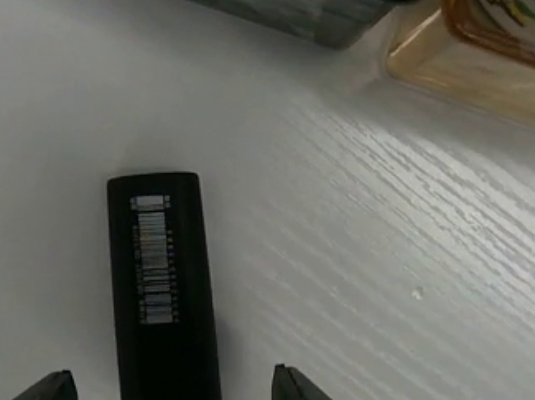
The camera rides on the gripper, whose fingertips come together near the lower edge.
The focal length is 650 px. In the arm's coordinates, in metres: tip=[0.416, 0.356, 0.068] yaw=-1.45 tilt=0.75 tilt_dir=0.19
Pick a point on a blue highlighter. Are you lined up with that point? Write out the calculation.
Blue highlighter: at (165, 310)
Where the gripper would land, going straight down: (180, 364)
Error right in the picture ~ -0.003 m
Error up in the picture ~ 0.014 m
Picture right, in the arm's axes = (cos(yaw), sin(yaw)) = (cos(-1.45), sin(-1.45)) = (0.121, -0.993)
Picture up, in the arm's axes = (-sin(yaw), cos(yaw)) = (0.993, 0.121)
Move = error right * picture right + error up * picture up = -0.003 * (0.121, -0.993) + 0.014 * (0.993, 0.121) = (0.014, 0.005) m
Goal = tip + move = (0.416, 0.356) + (0.014, 0.005) = (0.430, 0.361) m
Length of the move = sqrt(0.014**2 + 0.005**2) = 0.015 m
Lined up (within 0.02 m)? 0.015 < 0.02, so yes
